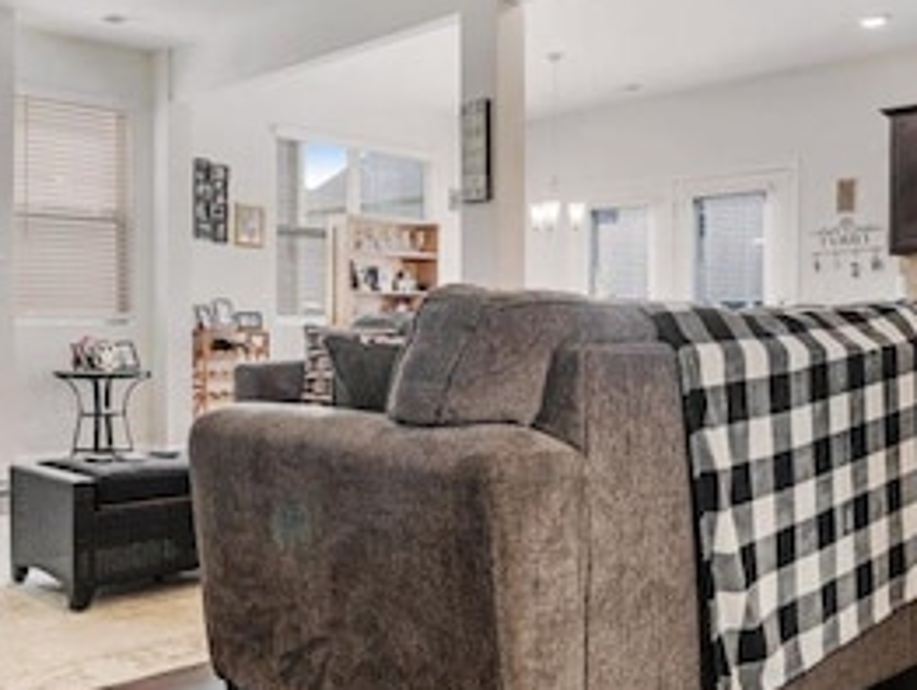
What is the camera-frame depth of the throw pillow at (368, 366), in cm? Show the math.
Edge pixels: (319, 343), (406, 343)
Physical size across the line of sight: about 18.3 cm
Apparent size = 406 - 319 = 87 px
Focal length: about 1040 px
Distance = focal length * physical size / apparent size = 1040 * 18.3 / 87 = 218.8 cm
